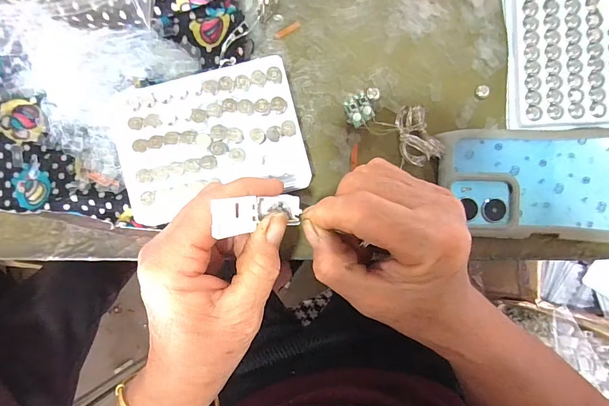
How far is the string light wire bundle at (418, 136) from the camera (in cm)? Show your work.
Endpoints: (418, 105), (418, 167)
Real size: about 4.8 cm
Size in pixels = 167 - 105 = 62 px
Focal length: about 360 px
Distance from the camera = focal length * real size / size in pixels = 360 * 4.8 / 62 = 27.9 cm
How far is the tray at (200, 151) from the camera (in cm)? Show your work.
Endpoints: (119, 163), (297, 117)
Real size: about 13.3 cm
Size in pixels = sqrt((297 - 119)^2 + (163 - 117)^2) = 184 px
Distance from the camera = focal length * real size / size in pixels = 360 * 13.3 / 184 = 26.0 cm
